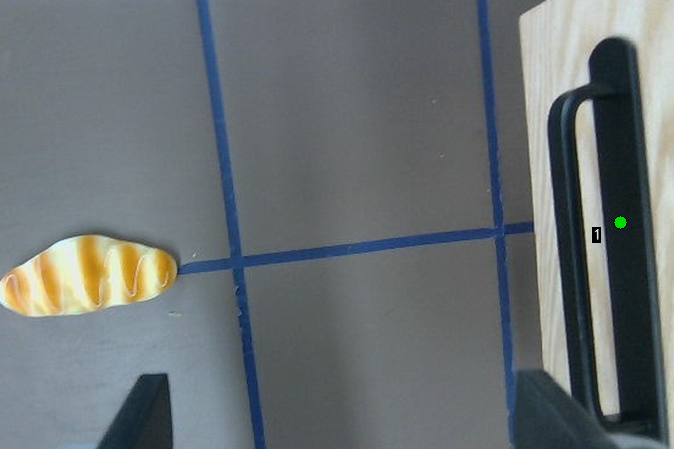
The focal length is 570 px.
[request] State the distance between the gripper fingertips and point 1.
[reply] 22.7 cm.
